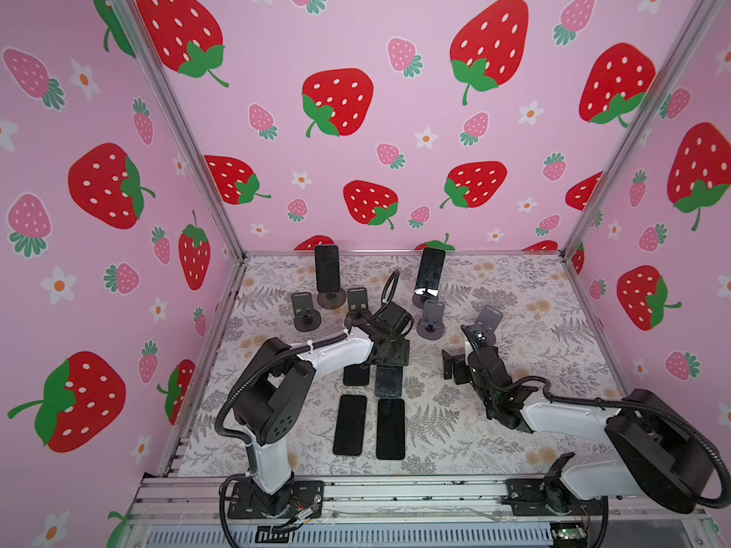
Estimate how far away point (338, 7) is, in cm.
73.7
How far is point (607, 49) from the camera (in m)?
0.787
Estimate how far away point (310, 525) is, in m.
0.720
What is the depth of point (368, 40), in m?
0.784
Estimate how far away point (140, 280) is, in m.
0.771
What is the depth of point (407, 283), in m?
1.151
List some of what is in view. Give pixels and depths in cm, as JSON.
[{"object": "black phone", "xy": [327, 280], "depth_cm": 102.3}, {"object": "purple edged black phone", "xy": [348, 438], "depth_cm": 83.2}, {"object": "wooden base phone stand", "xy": [327, 299], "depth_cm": 110.1}, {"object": "aluminium base rail frame", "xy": [181, 511], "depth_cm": 73.9}, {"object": "grey stand", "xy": [488, 319], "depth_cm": 95.1}, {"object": "grey round phone stand", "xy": [307, 319], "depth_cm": 105.5}]
